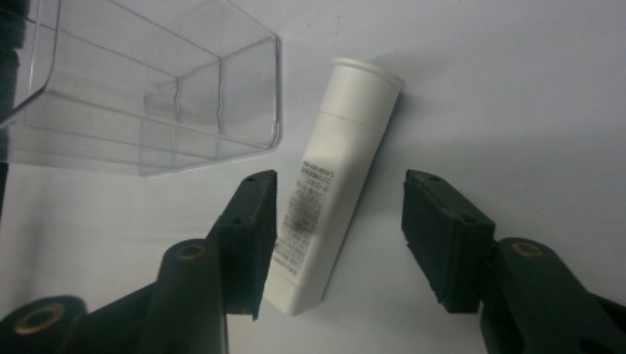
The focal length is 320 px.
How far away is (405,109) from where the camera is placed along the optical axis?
119mm

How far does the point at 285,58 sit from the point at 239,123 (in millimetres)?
40

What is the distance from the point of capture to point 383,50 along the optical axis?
0.415 ft

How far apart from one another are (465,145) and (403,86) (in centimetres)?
2.9

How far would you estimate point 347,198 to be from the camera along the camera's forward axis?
0.381 ft

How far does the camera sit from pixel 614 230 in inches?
3.29

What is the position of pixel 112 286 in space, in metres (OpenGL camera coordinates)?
(-0.142, -0.078, -0.226)

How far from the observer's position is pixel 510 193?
9.8 cm

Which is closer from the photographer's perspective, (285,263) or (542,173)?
(542,173)

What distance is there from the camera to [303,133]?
145mm

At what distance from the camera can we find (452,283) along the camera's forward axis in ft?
0.232

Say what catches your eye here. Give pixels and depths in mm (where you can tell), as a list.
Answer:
- clear bin (148, 95)
- white tube (332, 183): 111 mm

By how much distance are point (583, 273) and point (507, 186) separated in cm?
3.0

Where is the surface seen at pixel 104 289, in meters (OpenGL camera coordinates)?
(-0.152, -0.083, -0.233)

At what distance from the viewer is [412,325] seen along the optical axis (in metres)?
0.110

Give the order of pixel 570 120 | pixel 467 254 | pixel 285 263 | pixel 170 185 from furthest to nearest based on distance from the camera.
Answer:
pixel 170 185 > pixel 285 263 > pixel 570 120 > pixel 467 254

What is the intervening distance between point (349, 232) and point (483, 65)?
0.075m

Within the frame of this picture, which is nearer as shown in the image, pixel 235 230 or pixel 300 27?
pixel 235 230
